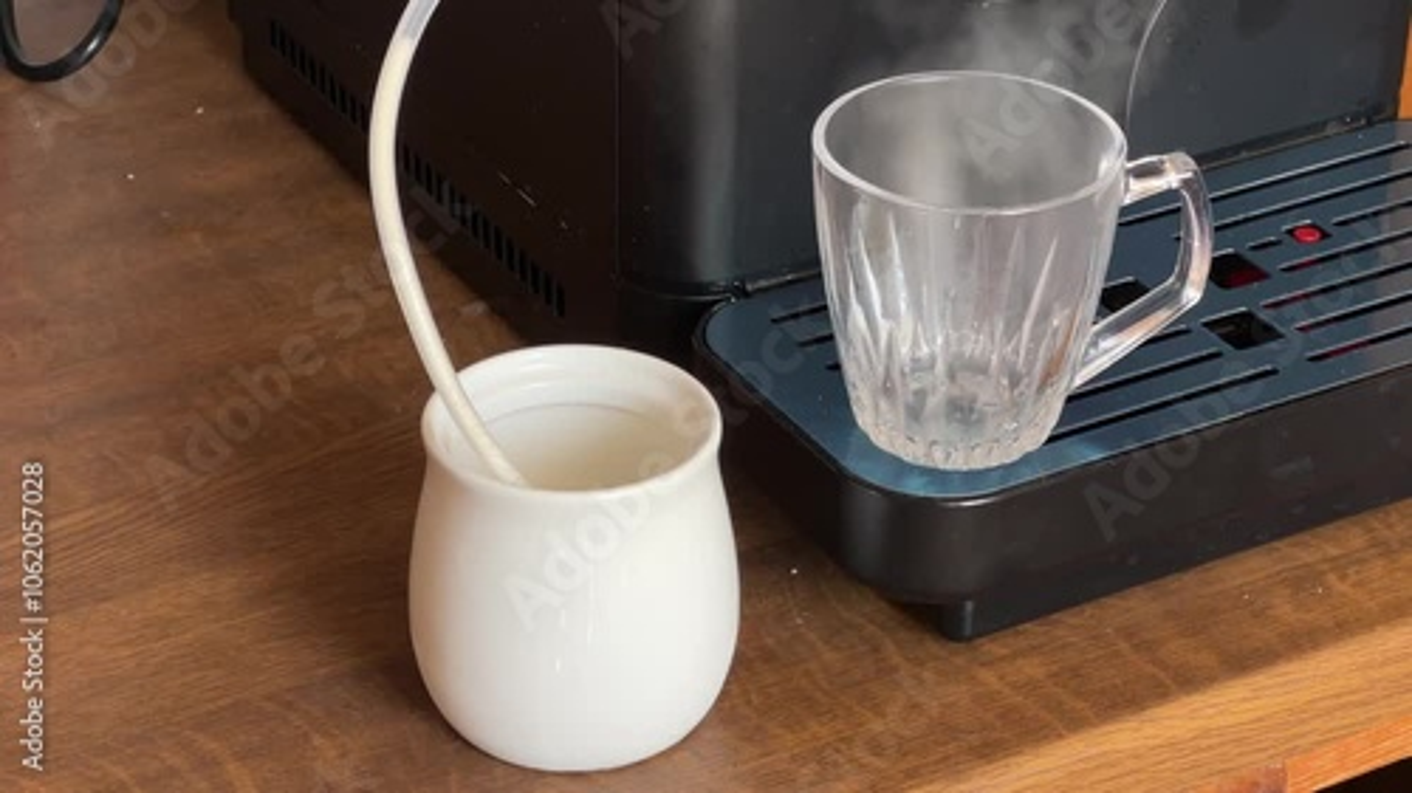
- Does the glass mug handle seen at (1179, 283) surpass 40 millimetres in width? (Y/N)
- N
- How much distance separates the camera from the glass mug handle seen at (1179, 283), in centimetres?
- approx. 94.3 centimetres
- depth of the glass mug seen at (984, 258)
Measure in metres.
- approx. 0.918 metres
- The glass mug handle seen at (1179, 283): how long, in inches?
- approx. 2.5 inches
